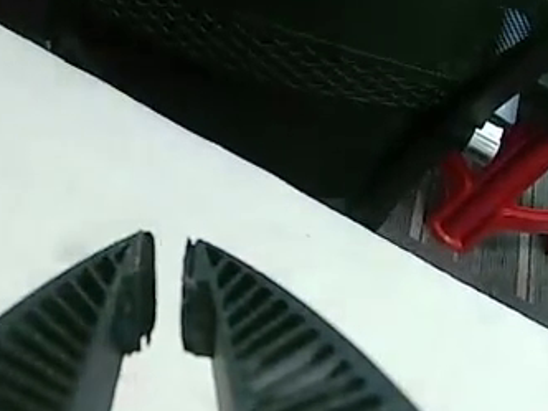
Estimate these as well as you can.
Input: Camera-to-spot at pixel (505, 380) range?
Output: 43.4 centimetres.
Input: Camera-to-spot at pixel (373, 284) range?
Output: 43.3 centimetres.
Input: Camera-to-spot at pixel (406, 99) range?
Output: 68.8 centimetres.
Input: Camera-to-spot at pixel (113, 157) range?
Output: 40.8 centimetres.
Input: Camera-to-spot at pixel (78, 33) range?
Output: 69.7 centimetres.
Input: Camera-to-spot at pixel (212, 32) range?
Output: 66.1 centimetres.
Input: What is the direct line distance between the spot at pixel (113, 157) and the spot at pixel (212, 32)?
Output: They're about 28.7 centimetres apart.
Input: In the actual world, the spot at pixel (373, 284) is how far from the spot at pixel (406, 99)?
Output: About 29.9 centimetres apart.
